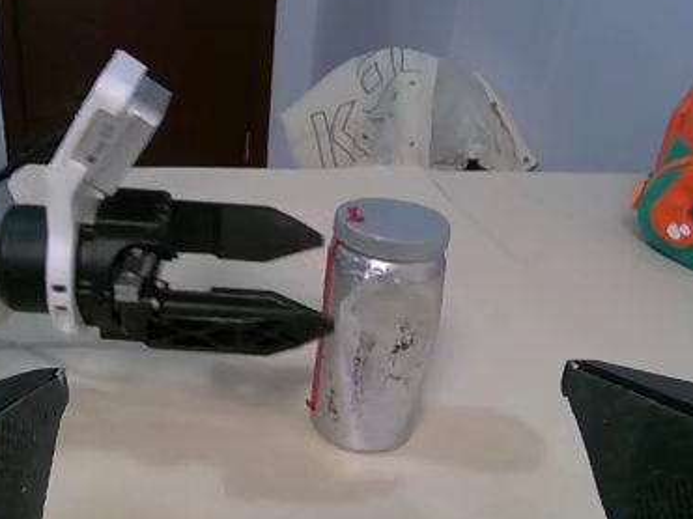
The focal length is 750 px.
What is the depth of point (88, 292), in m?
0.319
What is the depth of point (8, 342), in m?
0.417
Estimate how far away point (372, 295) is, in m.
0.330
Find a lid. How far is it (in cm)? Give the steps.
Pixel: (376, 226)
Edges: (334, 222), (449, 237)
Span in the image = sqrt((449 - 334)**2 + (237 - 222)**2) = 116 px
Actual span ~ 5.0 cm
Depth = focal length * actual span / span in the image = 750 * 5.0 / 116 = 32.3 cm
